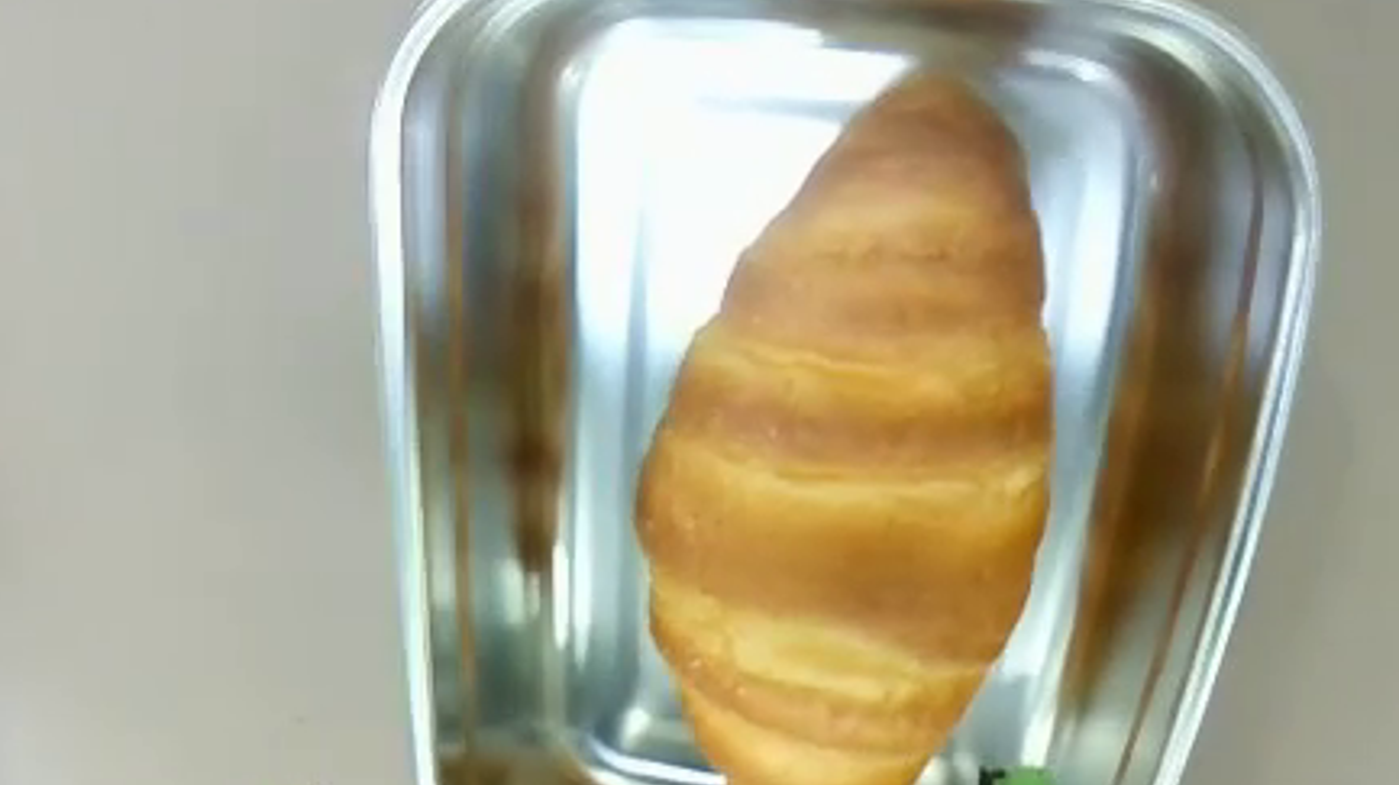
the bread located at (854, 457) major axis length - 11.4 cm.
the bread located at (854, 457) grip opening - 6.2 cm.
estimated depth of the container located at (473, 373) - 18.9 cm.
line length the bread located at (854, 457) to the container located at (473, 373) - 6.3 cm.
